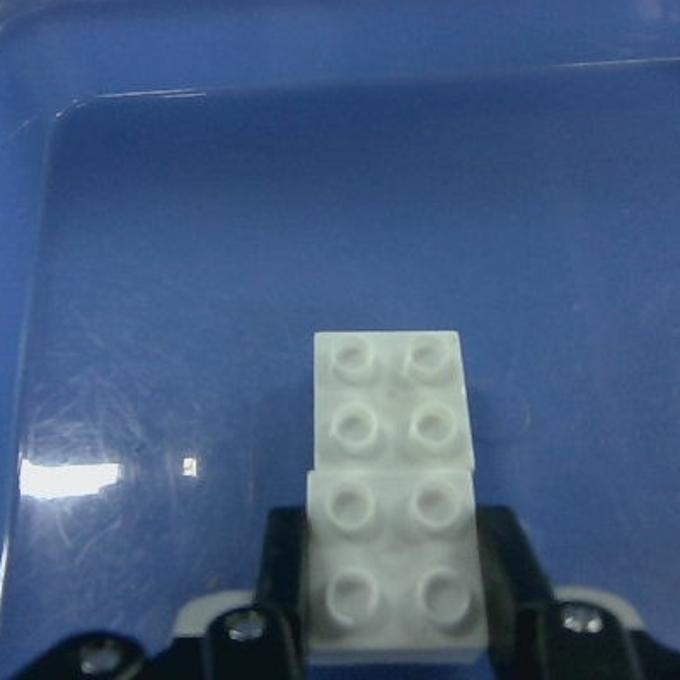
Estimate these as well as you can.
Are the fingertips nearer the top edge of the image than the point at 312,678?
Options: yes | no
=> yes
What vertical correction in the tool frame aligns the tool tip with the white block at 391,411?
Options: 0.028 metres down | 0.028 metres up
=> 0.028 metres up
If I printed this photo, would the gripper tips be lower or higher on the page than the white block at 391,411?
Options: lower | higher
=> lower
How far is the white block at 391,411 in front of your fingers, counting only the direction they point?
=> 0.007 metres
